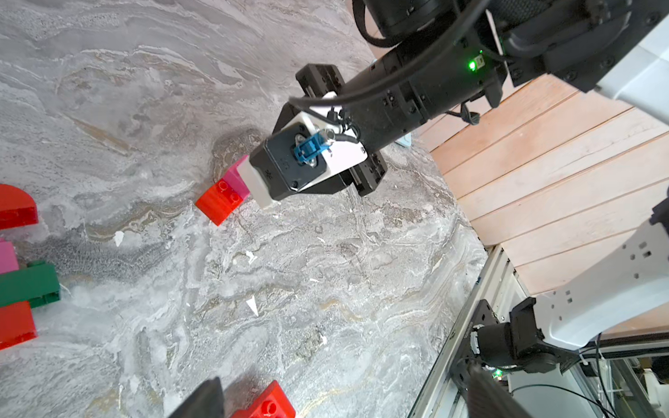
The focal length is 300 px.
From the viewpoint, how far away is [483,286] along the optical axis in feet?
1.99

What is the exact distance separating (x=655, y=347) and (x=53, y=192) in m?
1.00

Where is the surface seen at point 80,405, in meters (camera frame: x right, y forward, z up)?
(-0.174, 0.214, -0.127)

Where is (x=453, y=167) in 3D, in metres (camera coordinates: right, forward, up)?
(0.295, 0.745, 0.096)

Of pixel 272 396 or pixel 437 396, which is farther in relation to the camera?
pixel 437 396

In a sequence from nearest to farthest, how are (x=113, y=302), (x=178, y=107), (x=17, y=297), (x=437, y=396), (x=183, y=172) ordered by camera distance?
(x=17, y=297)
(x=113, y=302)
(x=183, y=172)
(x=178, y=107)
(x=437, y=396)

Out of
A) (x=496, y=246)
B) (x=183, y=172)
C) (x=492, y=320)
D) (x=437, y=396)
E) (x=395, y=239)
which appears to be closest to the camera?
(x=183, y=172)

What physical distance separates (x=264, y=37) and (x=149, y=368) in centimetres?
44.6

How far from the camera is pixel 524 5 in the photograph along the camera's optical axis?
157 millimetres

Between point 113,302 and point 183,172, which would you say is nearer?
point 113,302

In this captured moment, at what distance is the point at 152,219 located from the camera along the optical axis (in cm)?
28.9

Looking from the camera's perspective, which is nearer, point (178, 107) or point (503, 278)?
point (178, 107)

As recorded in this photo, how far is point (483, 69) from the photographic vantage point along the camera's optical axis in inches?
7.26

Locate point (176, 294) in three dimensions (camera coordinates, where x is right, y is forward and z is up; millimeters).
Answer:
(-140, 276, -71)

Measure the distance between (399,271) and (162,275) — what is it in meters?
0.32

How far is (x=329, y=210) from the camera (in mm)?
430

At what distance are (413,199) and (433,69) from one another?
15.72 inches

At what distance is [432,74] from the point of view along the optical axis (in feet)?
0.63

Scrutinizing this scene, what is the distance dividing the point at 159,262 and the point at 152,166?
0.302ft

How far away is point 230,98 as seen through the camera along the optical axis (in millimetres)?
402

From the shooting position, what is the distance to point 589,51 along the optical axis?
0.15 metres

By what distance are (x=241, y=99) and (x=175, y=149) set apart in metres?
0.12

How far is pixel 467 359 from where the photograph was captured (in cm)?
47.2
